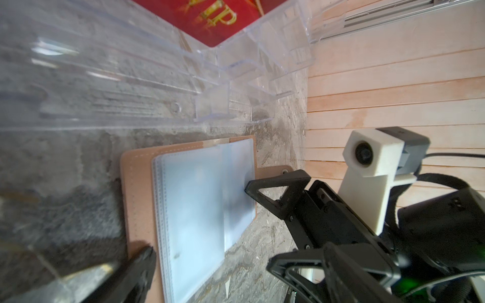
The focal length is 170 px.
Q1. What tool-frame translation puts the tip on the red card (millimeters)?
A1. left 13 millimetres, up 105 millimetres and forward 38 millimetres

